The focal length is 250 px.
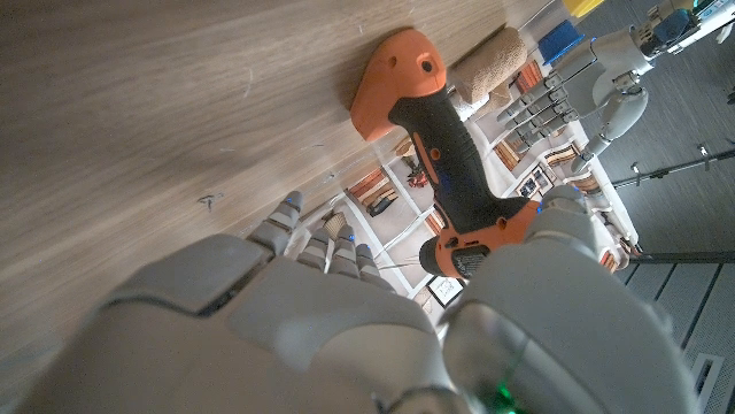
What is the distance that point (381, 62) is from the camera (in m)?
0.172

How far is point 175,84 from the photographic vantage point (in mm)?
104

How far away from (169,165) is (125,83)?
6.4cm

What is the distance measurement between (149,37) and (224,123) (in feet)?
0.206

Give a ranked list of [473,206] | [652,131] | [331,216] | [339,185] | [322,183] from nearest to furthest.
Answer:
[473,206]
[322,183]
[339,185]
[331,216]
[652,131]

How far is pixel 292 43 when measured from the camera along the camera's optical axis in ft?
0.403

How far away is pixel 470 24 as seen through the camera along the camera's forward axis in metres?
0.239

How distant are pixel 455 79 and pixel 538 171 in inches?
33.74

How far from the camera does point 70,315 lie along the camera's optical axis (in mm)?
268

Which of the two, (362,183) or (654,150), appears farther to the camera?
(654,150)

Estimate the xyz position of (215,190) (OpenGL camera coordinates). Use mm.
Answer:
(-132, 20, -214)

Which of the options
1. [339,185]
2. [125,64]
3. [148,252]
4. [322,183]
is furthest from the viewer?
[339,185]

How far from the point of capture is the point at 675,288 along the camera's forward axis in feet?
5.390

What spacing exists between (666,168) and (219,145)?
2.387 m

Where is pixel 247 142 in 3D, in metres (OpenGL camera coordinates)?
(-0.087, 0.048, -0.178)

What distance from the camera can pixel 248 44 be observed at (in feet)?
0.356

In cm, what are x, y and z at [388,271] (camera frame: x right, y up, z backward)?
(5.0, -15.5, -76.8)

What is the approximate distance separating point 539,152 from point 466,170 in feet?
3.490

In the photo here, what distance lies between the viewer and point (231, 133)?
157 millimetres

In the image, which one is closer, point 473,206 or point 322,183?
point 473,206

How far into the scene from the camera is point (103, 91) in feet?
0.292

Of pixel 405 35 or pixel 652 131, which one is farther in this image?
pixel 652 131

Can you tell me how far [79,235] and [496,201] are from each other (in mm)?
264
